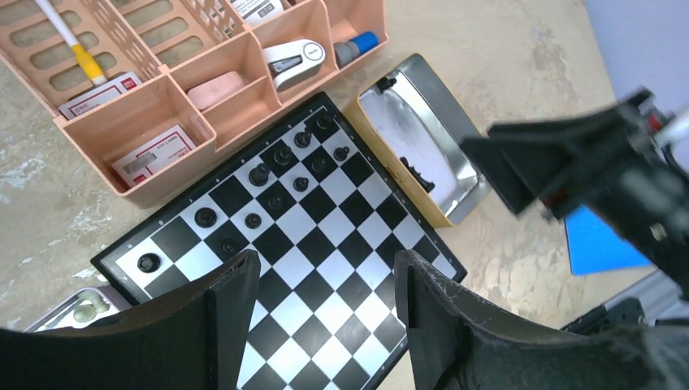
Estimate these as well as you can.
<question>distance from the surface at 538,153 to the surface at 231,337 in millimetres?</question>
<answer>about 240 millimetres</answer>
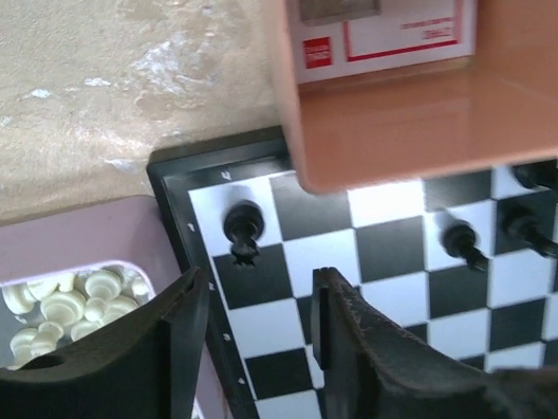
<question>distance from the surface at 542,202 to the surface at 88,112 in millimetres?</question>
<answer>about 198 millimetres</answer>
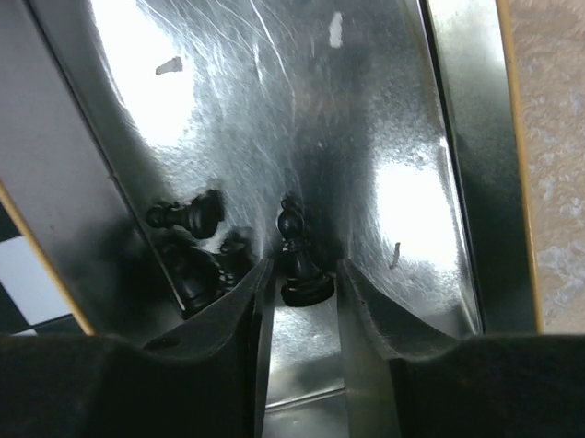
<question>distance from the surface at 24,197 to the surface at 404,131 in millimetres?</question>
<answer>about 112 millimetres</answer>
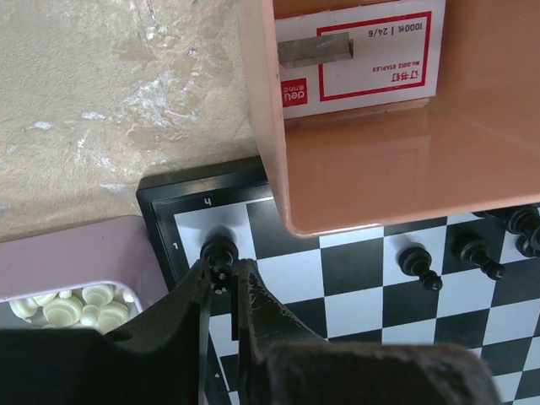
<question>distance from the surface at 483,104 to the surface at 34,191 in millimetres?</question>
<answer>about 190 millimetres</answer>
